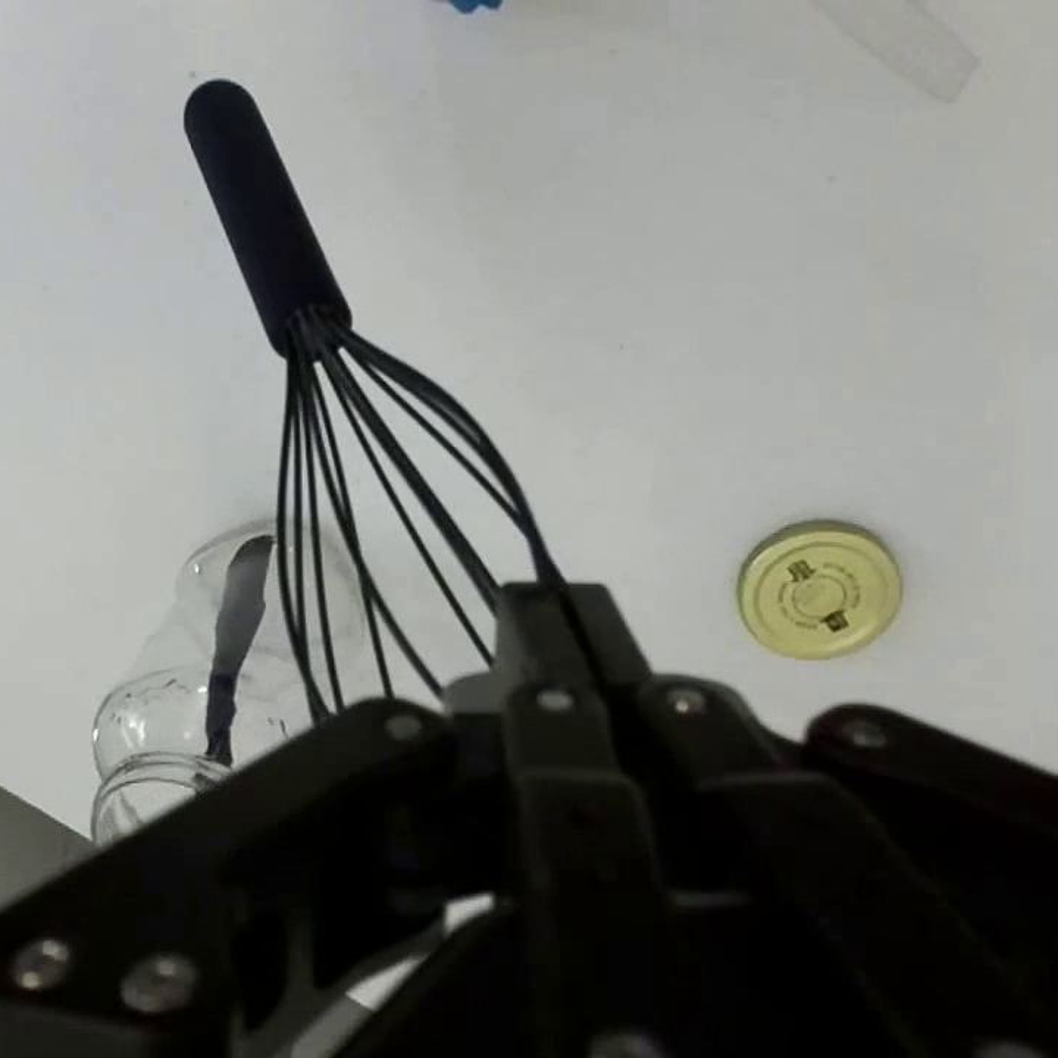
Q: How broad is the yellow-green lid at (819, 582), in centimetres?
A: About 6.8 cm across.
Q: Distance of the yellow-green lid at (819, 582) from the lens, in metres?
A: Around 0.473 m.
